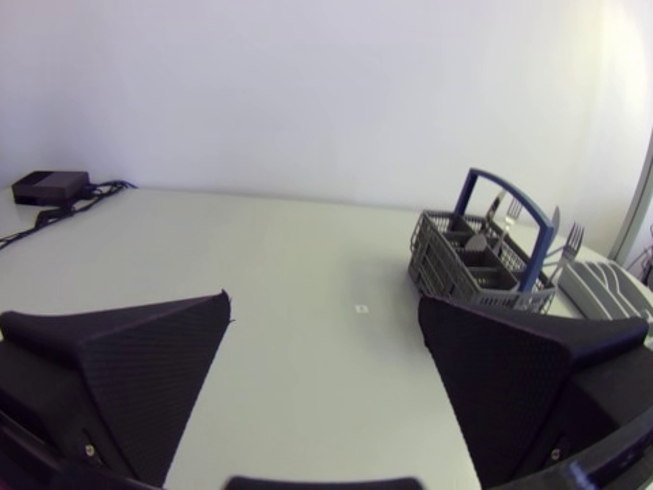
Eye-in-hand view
Prompt: Tell me the distance from the viewpoint to the spot at x=361, y=225.
Response: The image puts the spot at x=361, y=225 at a depth of 693 millimeters.

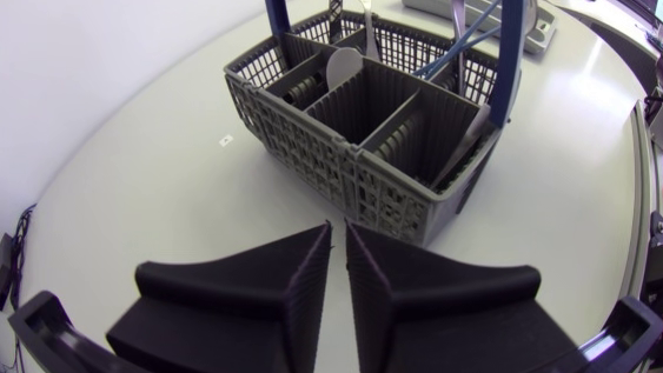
Prompt: Tell me the distance from the viewpoint to the spot at x=528, y=100.
Response: The image puts the spot at x=528, y=100 at a depth of 292 millimeters.

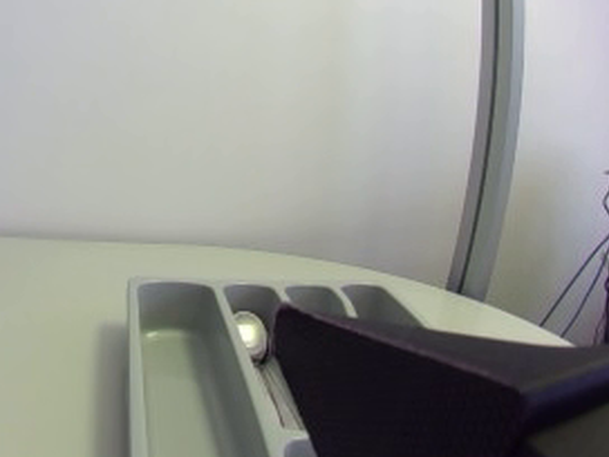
Prompt: Tell me the distance from the viewpoint to the spot at x=63, y=368.
Response: The image puts the spot at x=63, y=368 at a depth of 401 millimeters.

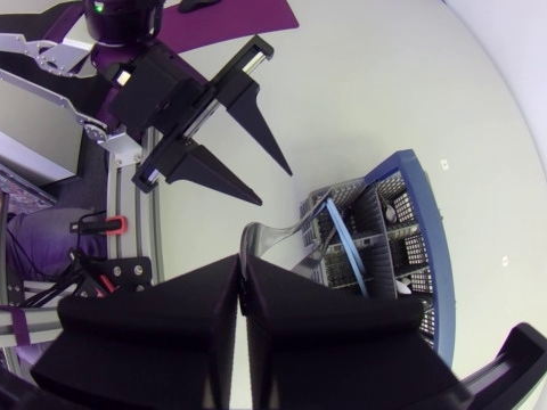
Prompt: Tell me the distance from the viewpoint to the spot at x=169, y=25.
Response: The image puts the spot at x=169, y=25 at a depth of 521 millimeters.

